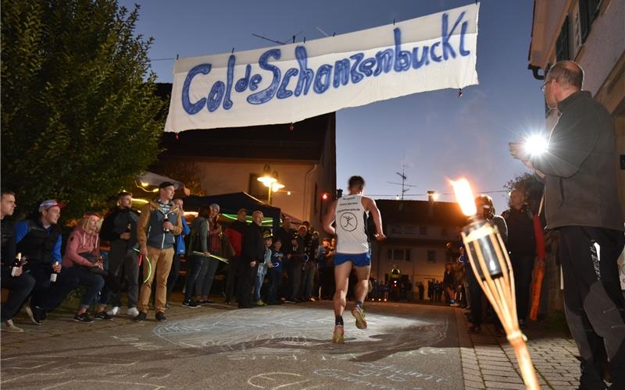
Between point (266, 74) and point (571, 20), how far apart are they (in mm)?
9375

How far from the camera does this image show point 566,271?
3.42 m

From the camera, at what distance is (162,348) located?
18.0 feet

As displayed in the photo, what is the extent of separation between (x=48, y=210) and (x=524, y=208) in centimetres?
709

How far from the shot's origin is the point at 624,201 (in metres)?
8.11

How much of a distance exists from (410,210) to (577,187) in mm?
65105

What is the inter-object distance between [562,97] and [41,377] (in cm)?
420

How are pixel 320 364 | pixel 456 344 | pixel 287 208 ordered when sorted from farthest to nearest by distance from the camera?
pixel 287 208
pixel 456 344
pixel 320 364

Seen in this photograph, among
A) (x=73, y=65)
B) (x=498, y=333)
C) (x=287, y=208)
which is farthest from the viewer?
(x=287, y=208)

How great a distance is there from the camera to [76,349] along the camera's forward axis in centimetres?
520

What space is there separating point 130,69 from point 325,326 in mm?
7545

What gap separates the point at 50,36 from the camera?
10.7 metres

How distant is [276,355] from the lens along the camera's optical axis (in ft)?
17.1

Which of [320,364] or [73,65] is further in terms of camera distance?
[73,65]

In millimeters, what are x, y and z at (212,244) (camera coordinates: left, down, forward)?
(2247, 1111, 11977)

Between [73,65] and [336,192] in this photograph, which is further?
[336,192]

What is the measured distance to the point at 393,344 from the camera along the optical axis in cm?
650

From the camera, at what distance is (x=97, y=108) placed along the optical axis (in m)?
10.8

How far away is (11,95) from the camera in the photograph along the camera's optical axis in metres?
9.47

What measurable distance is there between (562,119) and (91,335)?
17.9 ft

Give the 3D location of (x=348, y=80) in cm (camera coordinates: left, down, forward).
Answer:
(-44, -139, 651)

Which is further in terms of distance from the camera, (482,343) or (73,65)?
(73,65)

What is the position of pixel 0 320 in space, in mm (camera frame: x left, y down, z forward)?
(3658, 1479, 6270)
